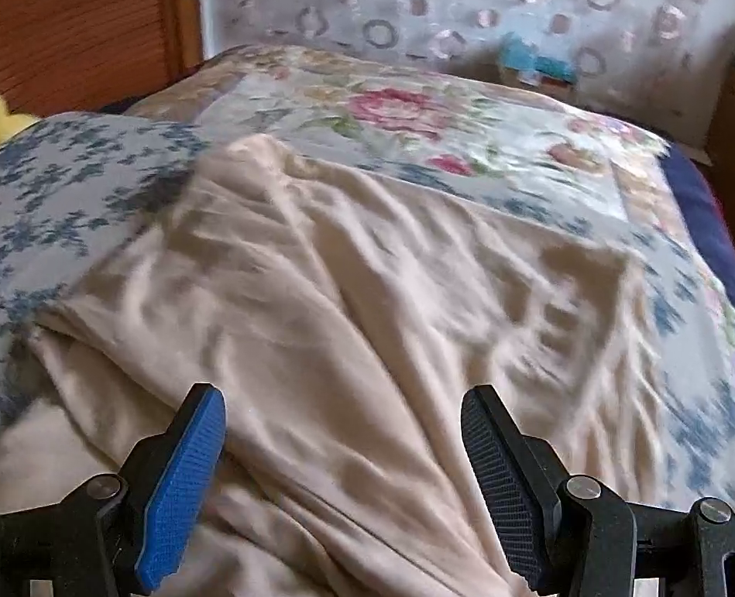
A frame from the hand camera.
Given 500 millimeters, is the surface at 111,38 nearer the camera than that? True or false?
false
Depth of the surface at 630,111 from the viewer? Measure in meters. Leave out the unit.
1.747
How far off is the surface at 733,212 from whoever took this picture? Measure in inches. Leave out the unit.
55.8
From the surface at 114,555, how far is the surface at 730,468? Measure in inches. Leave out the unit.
11.2
